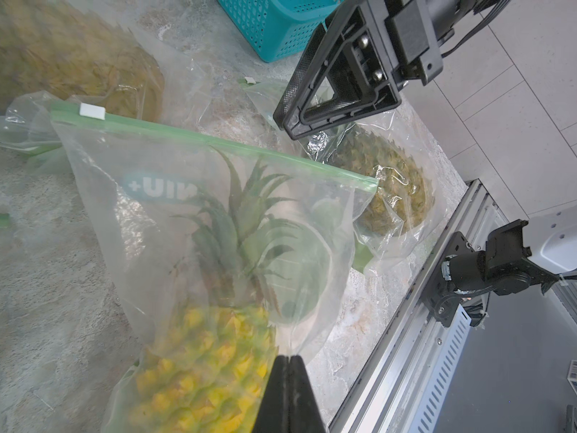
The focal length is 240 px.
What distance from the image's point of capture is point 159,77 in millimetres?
234

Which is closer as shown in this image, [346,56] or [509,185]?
[346,56]

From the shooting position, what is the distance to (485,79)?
52.1 centimetres

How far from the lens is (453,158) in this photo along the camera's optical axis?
63.6 cm

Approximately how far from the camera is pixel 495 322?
47.0cm

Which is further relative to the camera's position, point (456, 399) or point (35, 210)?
point (456, 399)

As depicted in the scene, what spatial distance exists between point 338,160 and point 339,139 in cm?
2.7

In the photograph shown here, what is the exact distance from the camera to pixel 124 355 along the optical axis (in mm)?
226

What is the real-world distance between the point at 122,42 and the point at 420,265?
19.72 inches

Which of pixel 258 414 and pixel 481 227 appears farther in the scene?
pixel 481 227

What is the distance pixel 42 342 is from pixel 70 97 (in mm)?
192

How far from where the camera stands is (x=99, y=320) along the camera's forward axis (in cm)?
22.6

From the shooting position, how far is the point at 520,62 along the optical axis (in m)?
0.478

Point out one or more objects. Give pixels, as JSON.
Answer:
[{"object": "pineapple", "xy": [202, 360]}]

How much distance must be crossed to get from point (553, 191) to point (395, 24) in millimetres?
670

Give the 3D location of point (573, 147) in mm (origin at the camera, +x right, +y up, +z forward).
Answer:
(585, 132, 493)

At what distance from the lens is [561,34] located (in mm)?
432

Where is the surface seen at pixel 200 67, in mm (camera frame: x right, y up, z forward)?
(-129, 204, 366)
